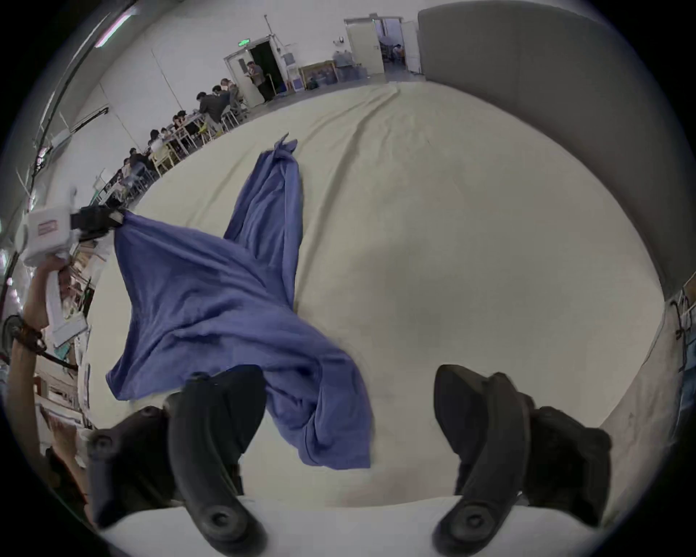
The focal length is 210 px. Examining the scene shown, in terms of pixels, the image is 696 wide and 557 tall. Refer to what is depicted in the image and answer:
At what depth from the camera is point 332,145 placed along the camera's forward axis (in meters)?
0.39

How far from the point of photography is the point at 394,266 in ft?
0.70

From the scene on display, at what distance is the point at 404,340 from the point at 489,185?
0.909ft

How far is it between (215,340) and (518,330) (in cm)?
32.9

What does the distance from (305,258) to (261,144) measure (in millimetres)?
518

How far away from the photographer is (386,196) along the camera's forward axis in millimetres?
272

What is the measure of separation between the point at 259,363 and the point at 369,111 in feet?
2.20

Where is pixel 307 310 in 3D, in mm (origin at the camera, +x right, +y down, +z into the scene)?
(-41, 32, 208)

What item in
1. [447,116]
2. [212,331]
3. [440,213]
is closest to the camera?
[212,331]

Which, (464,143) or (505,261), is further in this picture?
(464,143)

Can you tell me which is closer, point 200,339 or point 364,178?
point 200,339

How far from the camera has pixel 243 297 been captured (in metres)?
0.22

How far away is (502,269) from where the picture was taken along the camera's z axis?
18.6 cm

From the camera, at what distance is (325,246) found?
0.804ft

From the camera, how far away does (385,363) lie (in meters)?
0.17

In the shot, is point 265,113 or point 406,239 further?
point 265,113

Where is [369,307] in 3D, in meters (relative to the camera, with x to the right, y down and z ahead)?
(0.021, 0.028, 0.197)

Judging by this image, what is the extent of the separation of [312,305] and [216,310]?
0.409 ft

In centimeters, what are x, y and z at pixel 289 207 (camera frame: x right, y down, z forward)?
(-8.4, -10.4, 28.2)

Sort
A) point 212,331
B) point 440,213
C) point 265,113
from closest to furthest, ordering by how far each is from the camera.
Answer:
point 212,331
point 440,213
point 265,113

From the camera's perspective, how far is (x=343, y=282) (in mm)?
216

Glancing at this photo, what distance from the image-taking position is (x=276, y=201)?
30.7 cm

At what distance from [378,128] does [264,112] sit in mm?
5123
